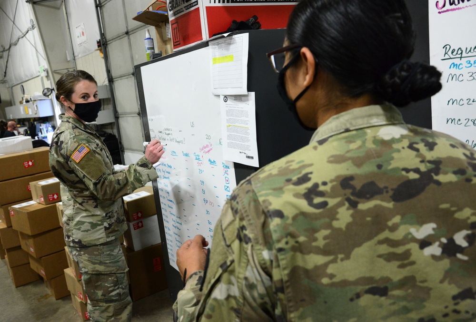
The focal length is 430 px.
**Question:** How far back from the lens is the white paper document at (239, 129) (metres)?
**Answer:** 1.552

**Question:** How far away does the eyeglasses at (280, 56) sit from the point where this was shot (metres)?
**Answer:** 0.929

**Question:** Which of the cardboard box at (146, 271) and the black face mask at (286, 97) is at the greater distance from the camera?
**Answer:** cardboard box

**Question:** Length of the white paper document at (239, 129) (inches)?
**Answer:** 9.8

